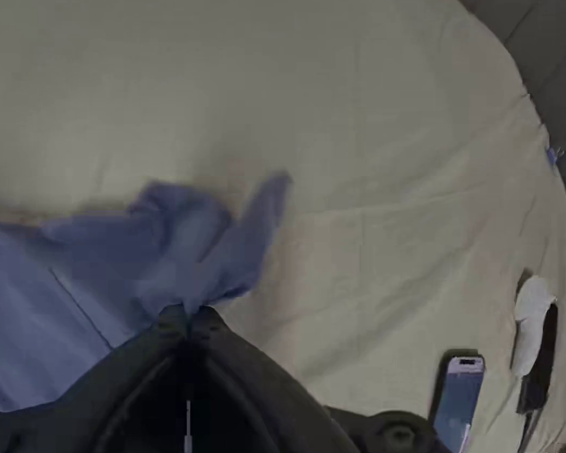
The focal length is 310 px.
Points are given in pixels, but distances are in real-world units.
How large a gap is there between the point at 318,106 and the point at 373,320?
24.2 cm

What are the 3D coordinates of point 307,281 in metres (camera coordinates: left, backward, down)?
(-0.024, -0.284, 0.050)

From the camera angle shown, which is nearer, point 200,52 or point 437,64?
point 200,52

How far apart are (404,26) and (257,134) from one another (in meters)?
0.417

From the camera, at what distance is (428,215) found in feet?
1.131

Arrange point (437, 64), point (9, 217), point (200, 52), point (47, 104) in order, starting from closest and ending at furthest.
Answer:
point (9, 217) < point (47, 104) < point (200, 52) < point (437, 64)

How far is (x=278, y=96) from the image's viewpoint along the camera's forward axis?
336 mm

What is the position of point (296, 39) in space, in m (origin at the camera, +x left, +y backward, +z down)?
(-0.032, -0.382, -0.258)

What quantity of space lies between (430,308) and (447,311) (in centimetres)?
2.8

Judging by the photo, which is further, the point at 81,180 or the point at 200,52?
the point at 200,52

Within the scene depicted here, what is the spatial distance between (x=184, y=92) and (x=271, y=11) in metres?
0.226

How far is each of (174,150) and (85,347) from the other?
0.656 feet

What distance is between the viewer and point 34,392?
6.91 inches

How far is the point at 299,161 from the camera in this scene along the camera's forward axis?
317 millimetres

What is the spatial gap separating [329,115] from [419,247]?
0.181m

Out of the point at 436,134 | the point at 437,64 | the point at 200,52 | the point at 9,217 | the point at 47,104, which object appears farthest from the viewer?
the point at 437,64

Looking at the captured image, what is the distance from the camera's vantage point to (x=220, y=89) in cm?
31.7

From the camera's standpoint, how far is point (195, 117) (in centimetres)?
29.7

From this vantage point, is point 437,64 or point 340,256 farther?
point 437,64

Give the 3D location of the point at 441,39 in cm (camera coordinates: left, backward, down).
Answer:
(-34.5, -50.0, -34.2)

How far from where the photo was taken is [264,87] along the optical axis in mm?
336

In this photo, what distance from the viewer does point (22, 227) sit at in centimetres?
20.6

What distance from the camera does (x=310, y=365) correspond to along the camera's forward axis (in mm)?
264
